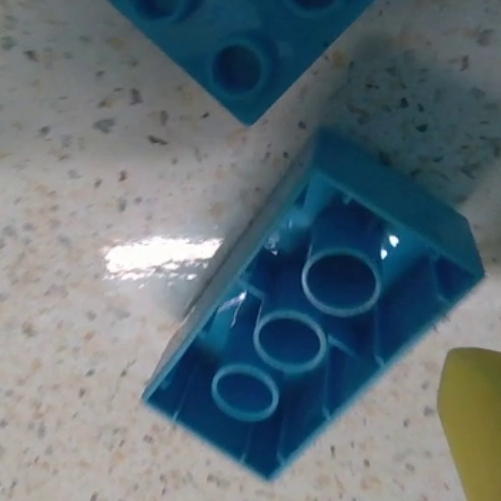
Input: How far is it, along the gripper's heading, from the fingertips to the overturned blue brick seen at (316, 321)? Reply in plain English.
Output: In the pointing direction, the distance still to close between the jaws and the overturned blue brick seen at (316, 321) is 8 millimeters.
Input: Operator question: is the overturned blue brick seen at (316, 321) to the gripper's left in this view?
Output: Nope.
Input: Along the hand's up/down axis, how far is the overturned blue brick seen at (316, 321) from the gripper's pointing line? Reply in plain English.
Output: In the tool frame, the overturned blue brick seen at (316, 321)'s up/down displacement from the approach line is 5 millimeters up.
